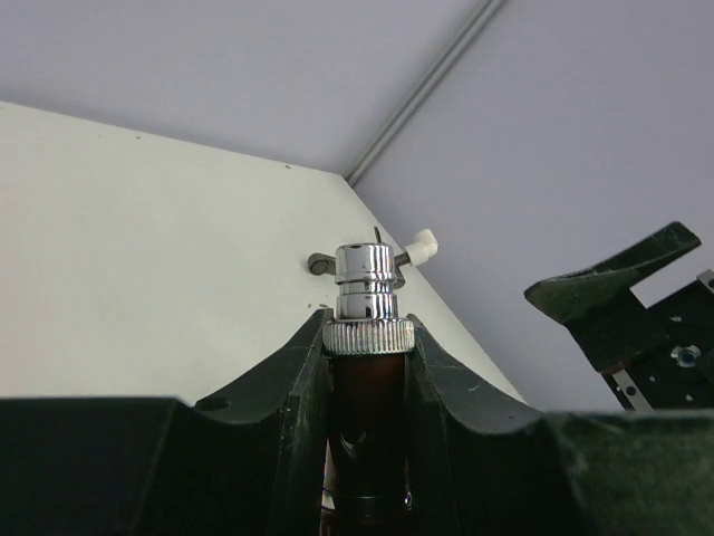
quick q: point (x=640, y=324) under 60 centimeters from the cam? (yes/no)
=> Yes.
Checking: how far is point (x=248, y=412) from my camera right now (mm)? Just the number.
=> 68
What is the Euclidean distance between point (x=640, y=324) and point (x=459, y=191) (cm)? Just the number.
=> 60.4
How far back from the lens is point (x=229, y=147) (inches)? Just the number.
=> 27.5
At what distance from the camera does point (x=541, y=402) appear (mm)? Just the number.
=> 787
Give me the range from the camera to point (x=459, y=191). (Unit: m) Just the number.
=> 0.859
